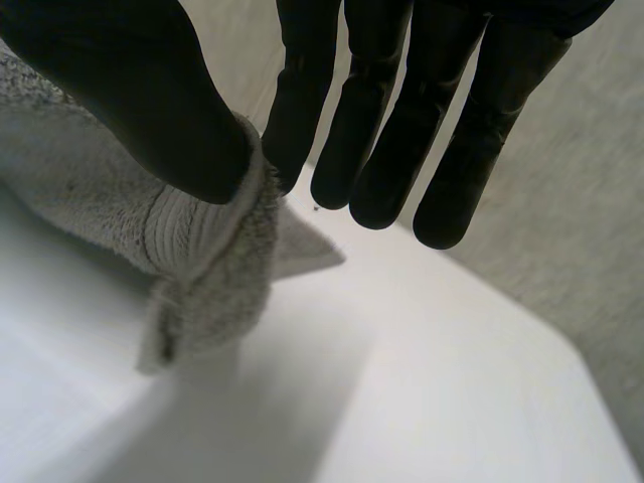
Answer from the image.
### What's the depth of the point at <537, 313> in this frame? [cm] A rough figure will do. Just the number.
63

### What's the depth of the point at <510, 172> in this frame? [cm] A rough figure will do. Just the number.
59

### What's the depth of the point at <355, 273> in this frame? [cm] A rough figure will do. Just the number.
42

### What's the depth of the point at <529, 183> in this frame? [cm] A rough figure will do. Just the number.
58

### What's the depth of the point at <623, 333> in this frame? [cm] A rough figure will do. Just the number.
59

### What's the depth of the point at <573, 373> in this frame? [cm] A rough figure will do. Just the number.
51

